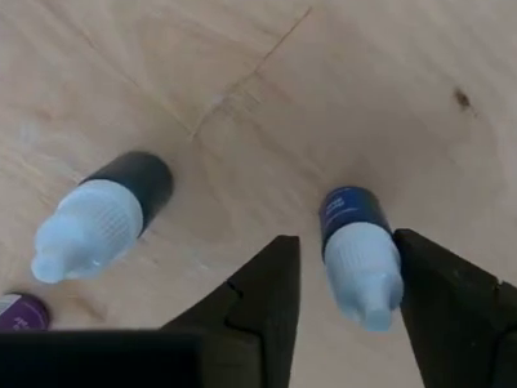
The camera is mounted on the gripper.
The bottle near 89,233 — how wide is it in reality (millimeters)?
Just about 17 millimeters.

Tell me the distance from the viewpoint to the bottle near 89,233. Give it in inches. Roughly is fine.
The depth is 3 inches.

